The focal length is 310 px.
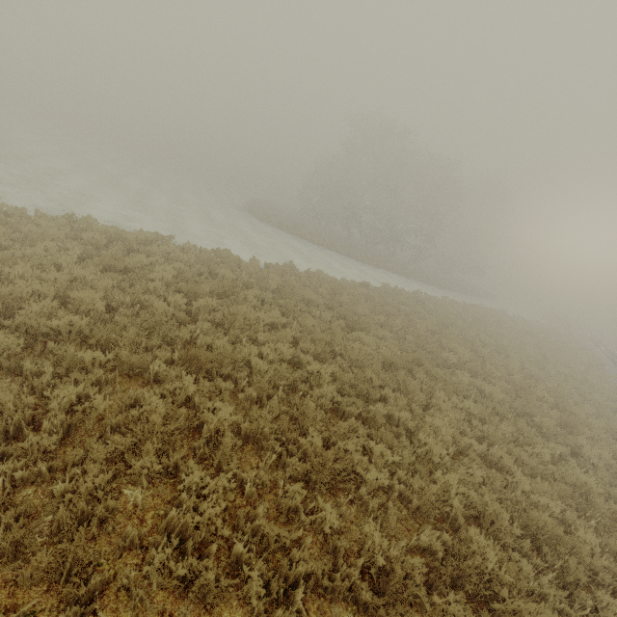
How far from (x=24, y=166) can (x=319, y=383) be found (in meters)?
22.3

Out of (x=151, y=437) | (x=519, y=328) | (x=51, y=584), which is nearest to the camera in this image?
(x=51, y=584)

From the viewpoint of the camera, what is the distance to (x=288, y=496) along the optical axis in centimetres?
449

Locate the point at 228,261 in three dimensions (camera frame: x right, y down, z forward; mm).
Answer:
(-3500, -2033, 13414)

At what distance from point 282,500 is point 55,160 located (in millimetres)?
29528

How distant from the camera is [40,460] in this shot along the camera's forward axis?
3.81m

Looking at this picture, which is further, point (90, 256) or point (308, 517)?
point (90, 256)

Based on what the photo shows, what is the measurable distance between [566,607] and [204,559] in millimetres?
5278

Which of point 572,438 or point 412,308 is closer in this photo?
point 572,438

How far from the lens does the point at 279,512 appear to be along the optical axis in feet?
14.3

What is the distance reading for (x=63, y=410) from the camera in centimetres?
437

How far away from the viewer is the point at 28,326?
529cm

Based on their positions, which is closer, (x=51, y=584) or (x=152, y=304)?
(x=51, y=584)

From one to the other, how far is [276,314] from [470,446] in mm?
6320

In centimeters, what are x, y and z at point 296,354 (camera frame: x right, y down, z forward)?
(-32, 122, 820)

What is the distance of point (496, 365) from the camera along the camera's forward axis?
44.8 ft

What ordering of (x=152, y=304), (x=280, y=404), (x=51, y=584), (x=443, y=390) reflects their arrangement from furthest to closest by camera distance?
(x=443, y=390), (x=152, y=304), (x=280, y=404), (x=51, y=584)
